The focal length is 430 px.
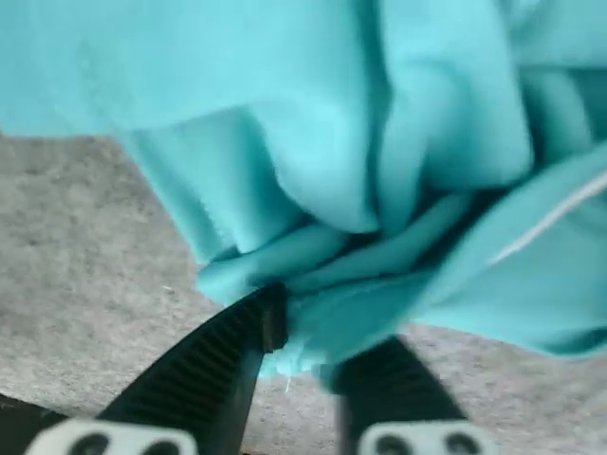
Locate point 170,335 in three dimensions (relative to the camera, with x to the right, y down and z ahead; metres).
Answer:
(-0.057, 0.043, 0.172)

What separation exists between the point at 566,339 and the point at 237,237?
0.11 metres

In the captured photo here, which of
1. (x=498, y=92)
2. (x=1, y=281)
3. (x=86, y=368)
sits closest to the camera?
(x=498, y=92)

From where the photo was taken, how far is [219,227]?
0.361 feet

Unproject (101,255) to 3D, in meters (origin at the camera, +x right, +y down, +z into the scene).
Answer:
(-0.070, 0.009, 0.141)

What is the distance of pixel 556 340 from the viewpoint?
0.14 m

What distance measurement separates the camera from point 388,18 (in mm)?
62

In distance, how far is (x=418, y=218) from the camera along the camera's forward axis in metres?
0.10

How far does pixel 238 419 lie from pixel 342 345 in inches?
1.11

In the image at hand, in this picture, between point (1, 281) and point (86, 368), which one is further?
point (86, 368)

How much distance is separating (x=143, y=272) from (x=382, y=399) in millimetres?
95

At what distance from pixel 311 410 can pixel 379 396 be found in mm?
134

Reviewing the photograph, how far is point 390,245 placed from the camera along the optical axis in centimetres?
9.9

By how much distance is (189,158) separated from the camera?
0.316ft

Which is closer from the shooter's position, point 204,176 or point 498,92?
point 498,92

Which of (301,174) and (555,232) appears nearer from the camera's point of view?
(301,174)

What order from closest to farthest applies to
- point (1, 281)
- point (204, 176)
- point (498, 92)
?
point (498, 92), point (204, 176), point (1, 281)

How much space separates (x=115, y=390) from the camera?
0.21 metres

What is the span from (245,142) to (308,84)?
24mm

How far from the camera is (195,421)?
0.08 metres

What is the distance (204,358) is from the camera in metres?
0.10

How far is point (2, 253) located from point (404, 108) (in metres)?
0.14

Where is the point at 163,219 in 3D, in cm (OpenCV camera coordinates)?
(-4.4, -0.3, 12.7)
